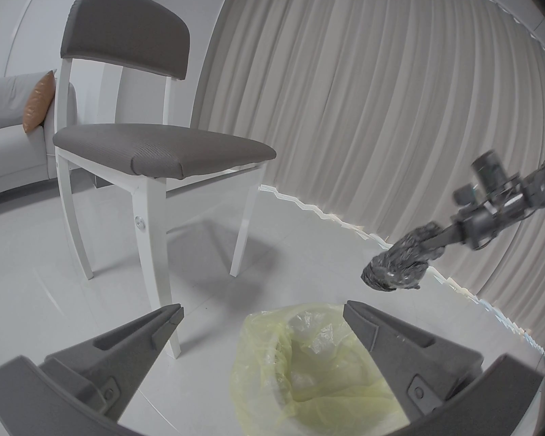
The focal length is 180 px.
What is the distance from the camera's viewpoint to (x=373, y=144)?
3.829 feet

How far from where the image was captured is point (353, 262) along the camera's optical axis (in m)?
0.93

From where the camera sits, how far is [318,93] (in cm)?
123.2

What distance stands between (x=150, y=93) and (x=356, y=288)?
90.99 inches

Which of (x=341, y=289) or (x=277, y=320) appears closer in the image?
(x=277, y=320)

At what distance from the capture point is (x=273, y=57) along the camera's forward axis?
1.27 metres

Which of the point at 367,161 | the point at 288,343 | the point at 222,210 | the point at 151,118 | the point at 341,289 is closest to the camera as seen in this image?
the point at 288,343

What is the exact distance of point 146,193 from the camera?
0.14 m

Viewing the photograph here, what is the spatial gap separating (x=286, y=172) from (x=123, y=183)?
146.3 cm

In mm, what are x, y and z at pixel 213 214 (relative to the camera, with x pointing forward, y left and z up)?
(948, 329, 21)

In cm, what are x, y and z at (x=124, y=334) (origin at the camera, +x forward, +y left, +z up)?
(4.8, 5.9, -4.8)

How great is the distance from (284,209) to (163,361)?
3.835 feet

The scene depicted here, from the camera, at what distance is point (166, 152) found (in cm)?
13.4

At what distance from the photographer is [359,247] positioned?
1.13 meters

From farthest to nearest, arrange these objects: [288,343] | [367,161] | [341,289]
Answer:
[367,161], [341,289], [288,343]

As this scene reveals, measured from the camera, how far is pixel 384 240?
4.216 feet

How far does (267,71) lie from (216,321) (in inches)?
75.65

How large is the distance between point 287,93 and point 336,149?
0.64m

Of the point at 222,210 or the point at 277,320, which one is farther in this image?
the point at 222,210

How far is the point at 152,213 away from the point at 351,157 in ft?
4.58

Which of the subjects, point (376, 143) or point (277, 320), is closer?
point (277, 320)

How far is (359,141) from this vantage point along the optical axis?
3.954ft

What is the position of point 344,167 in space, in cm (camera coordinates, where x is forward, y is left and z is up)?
(127.9, -55.2, 38.7)
